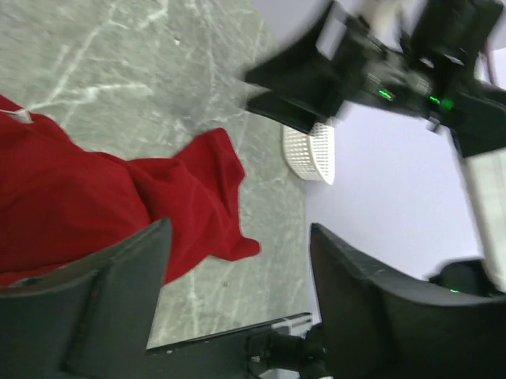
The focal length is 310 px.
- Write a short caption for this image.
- A robot gripper hovers over crumpled red fabric on a marbled surface.
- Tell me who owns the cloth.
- Can't tell from the photo.
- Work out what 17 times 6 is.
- 17 times 6 is 102.
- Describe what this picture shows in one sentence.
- A piece of red fabric lies on a grey, marble-patterned surface, with dark gripper fingers at the bottom, blurry black robotic equipment at the upper right and a white perforated container near the edge of the surface.
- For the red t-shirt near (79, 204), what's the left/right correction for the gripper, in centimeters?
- left: 12.4 centimeters
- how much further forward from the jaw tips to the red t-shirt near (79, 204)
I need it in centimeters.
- 5.5 centimeters
